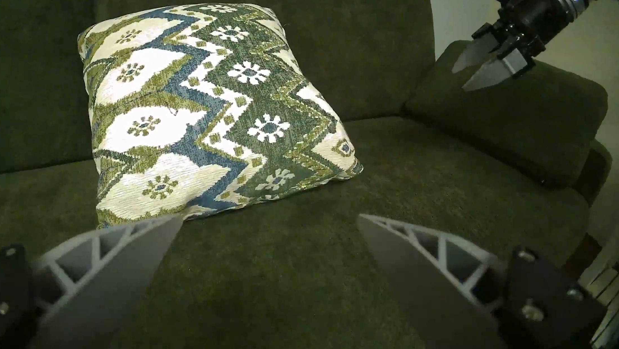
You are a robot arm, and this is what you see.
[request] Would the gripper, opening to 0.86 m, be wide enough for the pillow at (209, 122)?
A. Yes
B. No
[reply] A
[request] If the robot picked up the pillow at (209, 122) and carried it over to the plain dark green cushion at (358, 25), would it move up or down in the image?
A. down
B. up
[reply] B
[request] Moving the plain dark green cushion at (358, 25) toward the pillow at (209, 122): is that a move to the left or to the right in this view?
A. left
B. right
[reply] A
